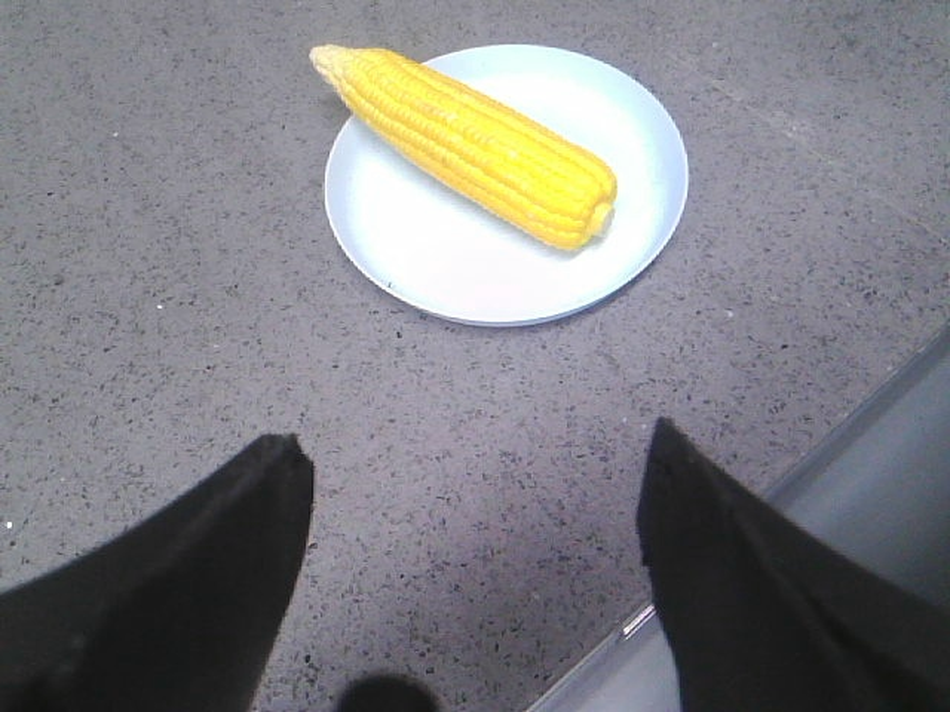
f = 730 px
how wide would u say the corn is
1.7 in
